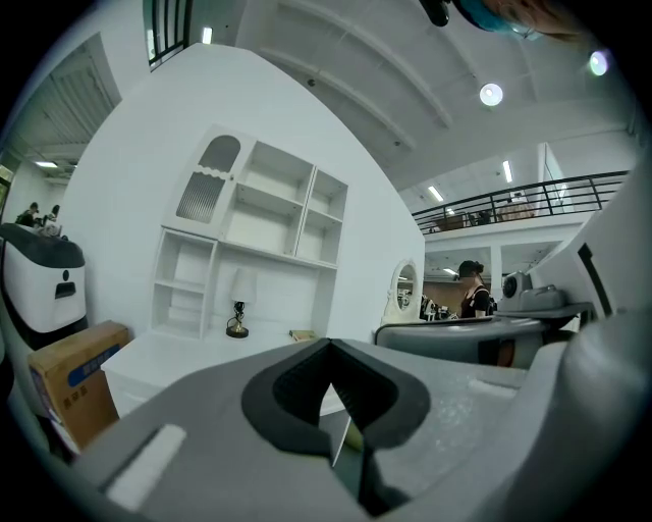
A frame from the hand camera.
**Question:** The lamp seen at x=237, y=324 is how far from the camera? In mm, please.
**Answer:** The depth is 764mm.

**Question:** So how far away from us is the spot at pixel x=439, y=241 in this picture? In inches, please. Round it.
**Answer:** Somewhere near 137in.

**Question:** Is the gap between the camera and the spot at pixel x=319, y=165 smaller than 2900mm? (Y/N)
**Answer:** Y.

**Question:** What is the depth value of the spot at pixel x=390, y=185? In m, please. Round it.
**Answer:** The camera is 1.72m from the spot at pixel x=390, y=185.

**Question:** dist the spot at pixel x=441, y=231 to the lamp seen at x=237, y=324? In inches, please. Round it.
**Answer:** That's roughly 176in.

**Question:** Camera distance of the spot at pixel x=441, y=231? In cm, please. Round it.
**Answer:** Close to 339cm.

